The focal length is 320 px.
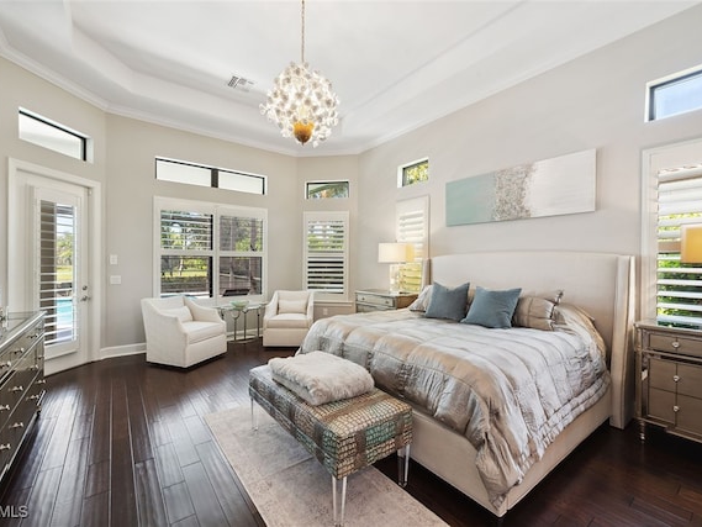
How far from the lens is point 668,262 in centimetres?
283

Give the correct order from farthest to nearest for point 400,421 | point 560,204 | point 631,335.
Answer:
point 560,204 > point 631,335 > point 400,421

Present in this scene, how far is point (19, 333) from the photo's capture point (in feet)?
6.65

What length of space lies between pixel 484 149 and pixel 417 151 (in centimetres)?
114

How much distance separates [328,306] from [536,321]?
3788 millimetres

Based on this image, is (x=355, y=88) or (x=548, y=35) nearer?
(x=548, y=35)

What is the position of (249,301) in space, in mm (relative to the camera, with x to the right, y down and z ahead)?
(-1811, 678, 5642)

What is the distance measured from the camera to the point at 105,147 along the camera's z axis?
4.32 meters

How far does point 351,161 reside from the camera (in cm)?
609

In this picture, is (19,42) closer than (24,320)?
No

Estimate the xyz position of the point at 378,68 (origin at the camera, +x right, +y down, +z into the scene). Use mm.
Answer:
(335, -2489, 4123)

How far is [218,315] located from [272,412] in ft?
9.50

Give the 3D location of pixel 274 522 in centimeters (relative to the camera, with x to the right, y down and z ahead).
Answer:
(-41, 136, 167)

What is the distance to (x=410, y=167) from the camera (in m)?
5.28

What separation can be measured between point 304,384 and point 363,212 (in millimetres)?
4316

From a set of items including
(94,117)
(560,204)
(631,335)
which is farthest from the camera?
(94,117)

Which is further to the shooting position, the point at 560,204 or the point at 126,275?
the point at 126,275

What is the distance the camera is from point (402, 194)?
5.23 meters

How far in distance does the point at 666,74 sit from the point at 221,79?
474 centimetres

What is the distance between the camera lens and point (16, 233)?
130 inches

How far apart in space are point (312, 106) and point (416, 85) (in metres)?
2.21

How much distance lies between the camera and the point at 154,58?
3805mm

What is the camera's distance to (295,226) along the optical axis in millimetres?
6209
